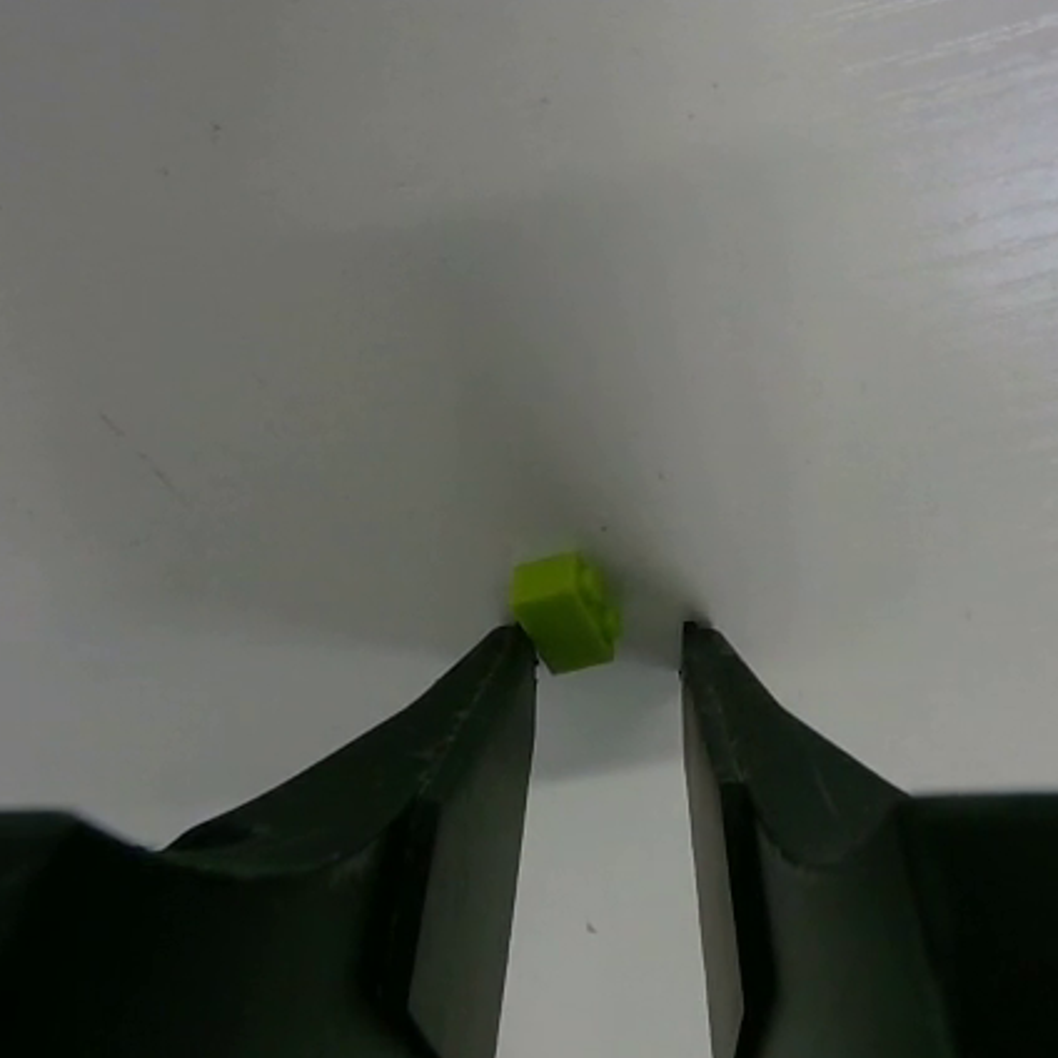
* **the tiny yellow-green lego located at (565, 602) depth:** 133 millimetres.
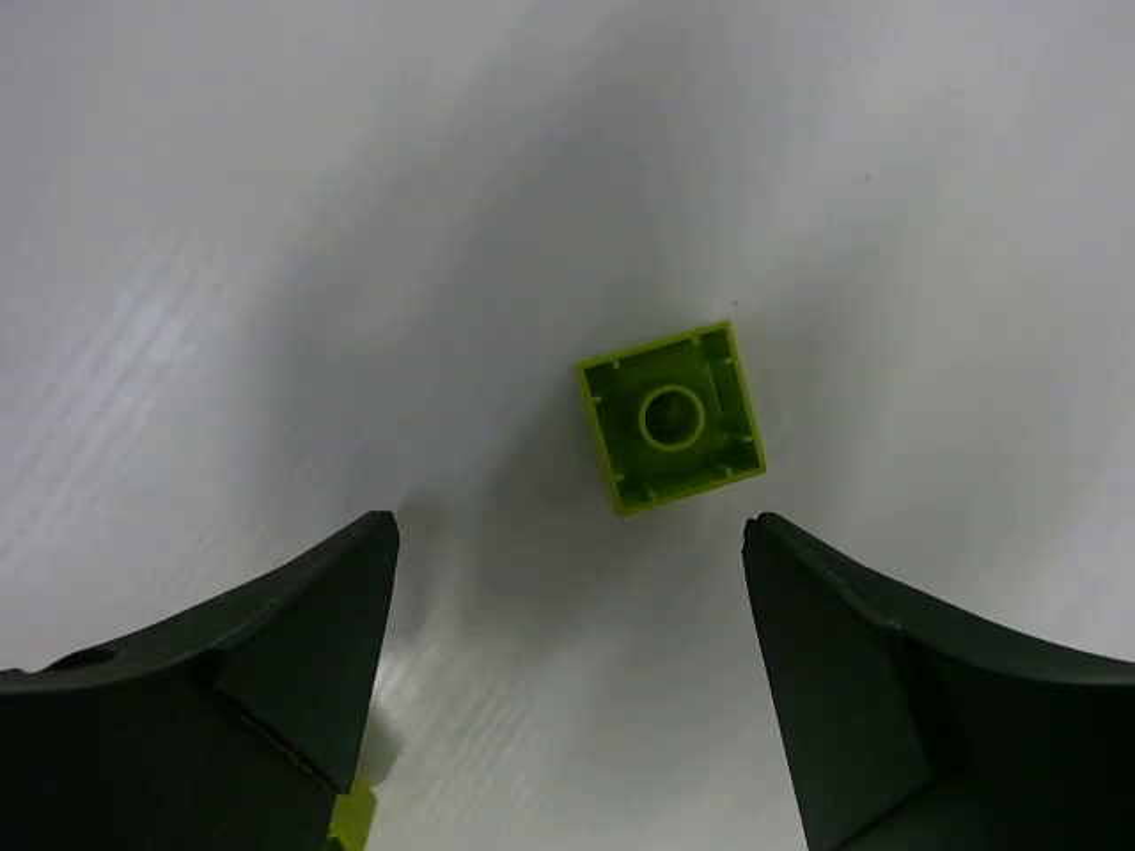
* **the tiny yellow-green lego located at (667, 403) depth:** 141 millimetres.
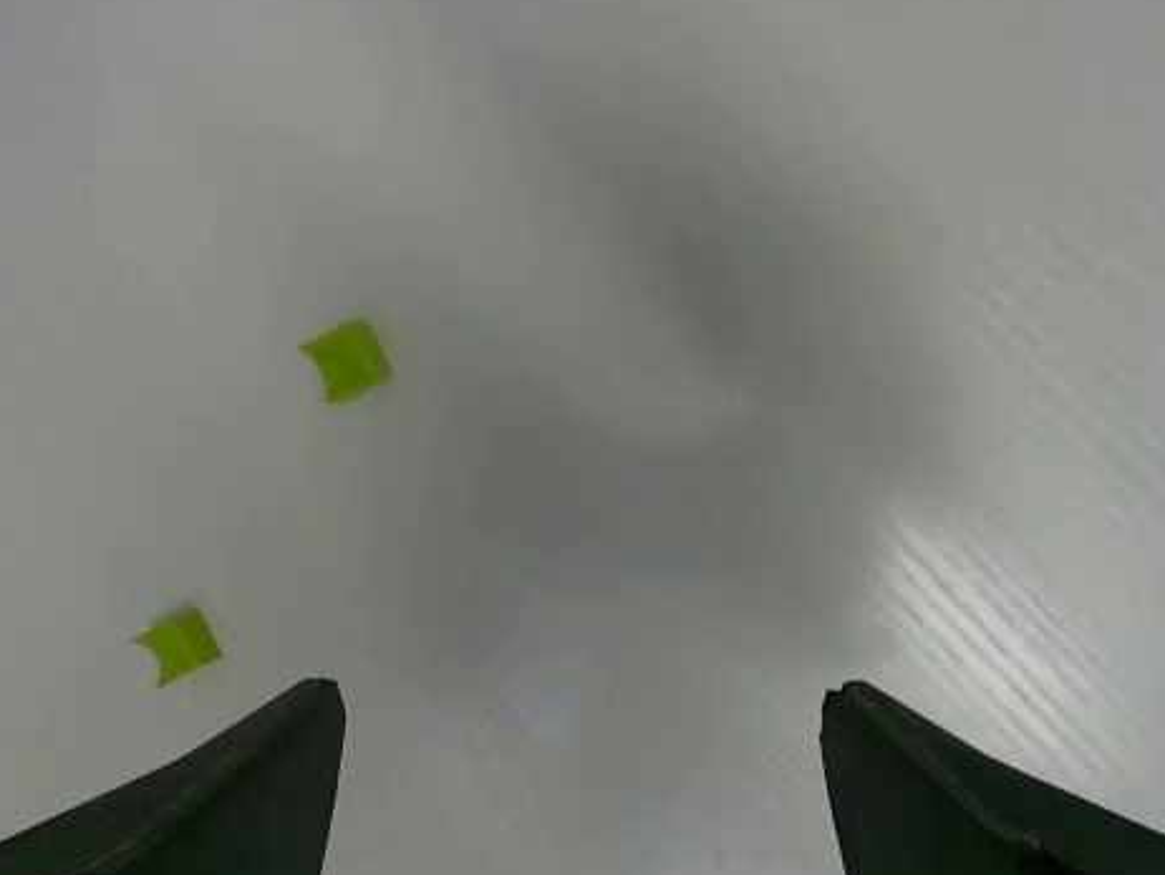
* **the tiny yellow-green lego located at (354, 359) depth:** 258 millimetres.
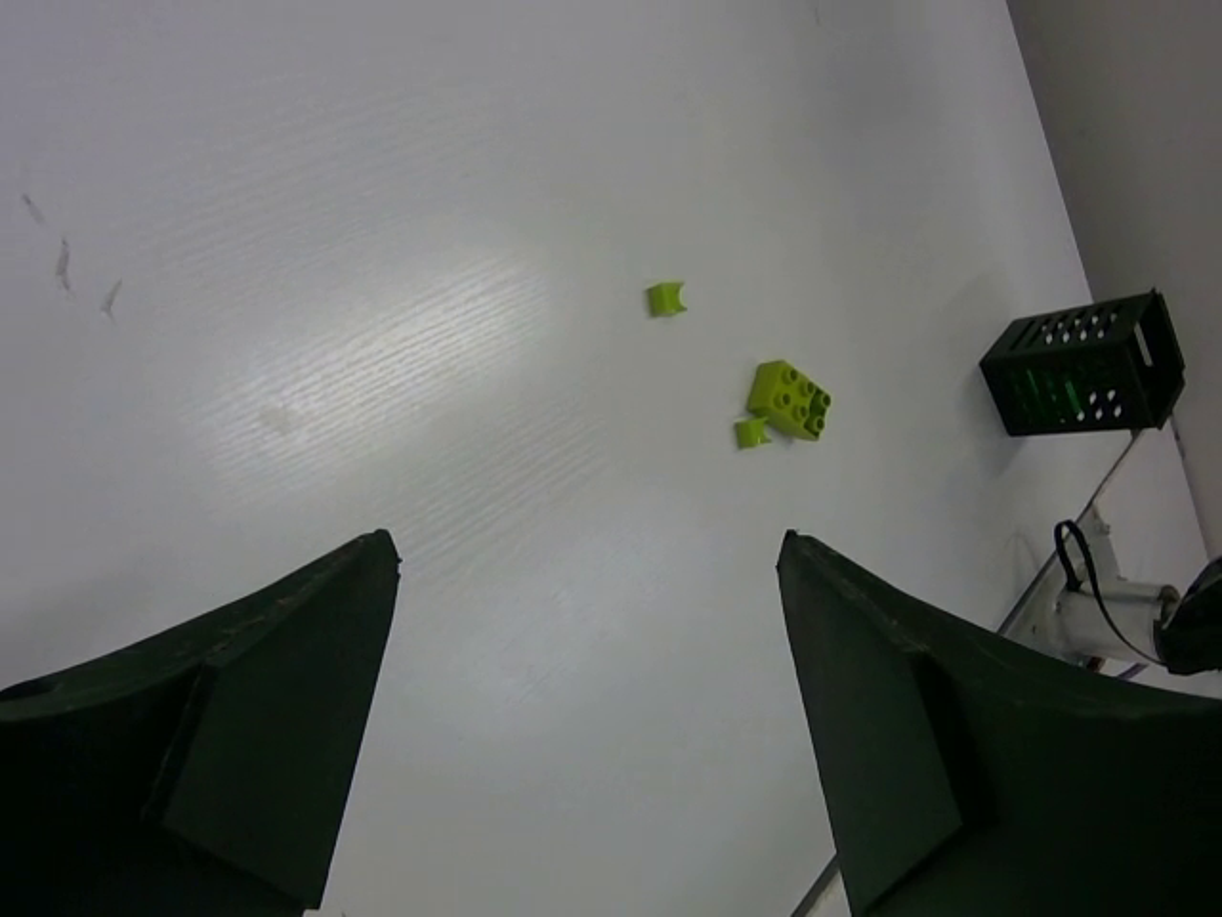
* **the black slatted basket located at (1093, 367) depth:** 544 millimetres.
